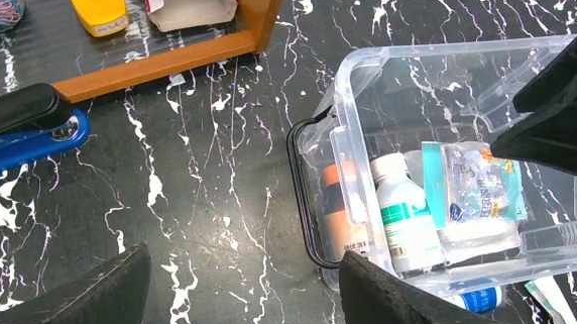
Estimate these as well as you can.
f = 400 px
(1) how far ahead of the gripper tips is the medicine kit @ 423,103 along its axis
A. 358 mm
B. 221 mm
Solution: B. 221 mm
(2) How far forward until the jaws are level with the blue stapler?
A. 153 mm
B. 297 mm
C. 1122 mm
D. 577 mm
Solution: A. 153 mm
(3) Find: distance between gripper tips and the box @ 195,0.
A. 304 mm
B. 581 mm
Solution: A. 304 mm
